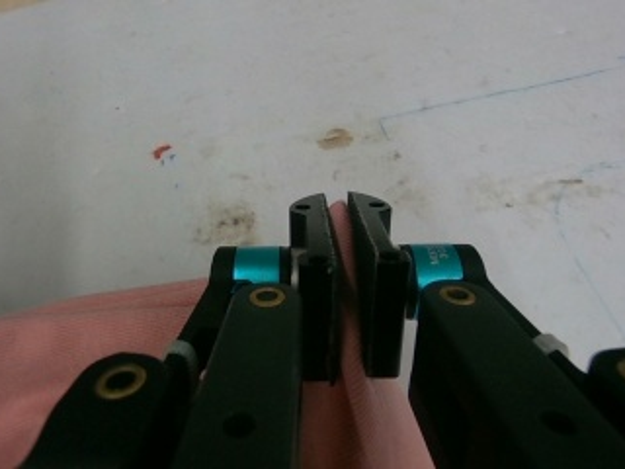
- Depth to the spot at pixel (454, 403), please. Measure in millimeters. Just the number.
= 62
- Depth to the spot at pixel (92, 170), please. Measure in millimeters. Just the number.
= 186
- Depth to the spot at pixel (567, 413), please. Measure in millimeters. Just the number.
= 51
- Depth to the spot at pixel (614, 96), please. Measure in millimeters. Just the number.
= 219
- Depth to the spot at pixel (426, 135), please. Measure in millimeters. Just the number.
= 202
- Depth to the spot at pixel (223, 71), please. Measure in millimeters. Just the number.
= 218
